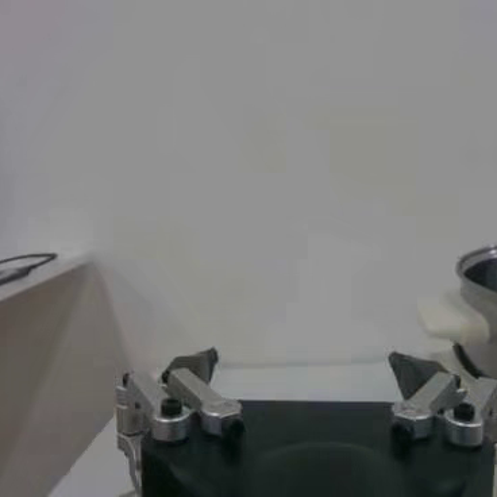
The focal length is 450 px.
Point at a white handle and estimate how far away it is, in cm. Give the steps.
Location: (453, 322)
Endpoints: (419, 317), (482, 317)
Apparent size = 482 − 419 = 63 px
Physical size ≈ 4.6 cm
Depth = focal length × physical size ÷ apparent size = 450 × 4.6 ÷ 63 = 32.9 cm
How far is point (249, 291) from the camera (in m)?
0.703
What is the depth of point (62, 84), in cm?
67.1
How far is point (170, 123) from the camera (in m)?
0.667
